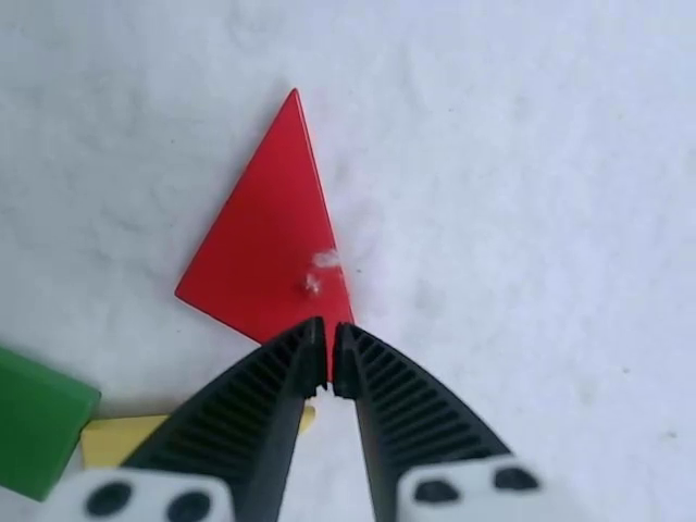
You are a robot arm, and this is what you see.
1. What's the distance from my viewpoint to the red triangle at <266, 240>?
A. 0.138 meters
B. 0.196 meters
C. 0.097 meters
A
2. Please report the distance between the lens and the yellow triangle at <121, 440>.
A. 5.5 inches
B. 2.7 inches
A
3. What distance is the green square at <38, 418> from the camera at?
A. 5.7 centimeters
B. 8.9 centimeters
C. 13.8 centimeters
C
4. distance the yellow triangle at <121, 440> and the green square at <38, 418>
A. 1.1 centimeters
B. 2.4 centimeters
B
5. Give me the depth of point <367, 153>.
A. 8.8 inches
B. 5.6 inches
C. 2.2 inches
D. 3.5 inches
B
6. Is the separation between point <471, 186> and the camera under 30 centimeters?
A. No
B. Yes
B
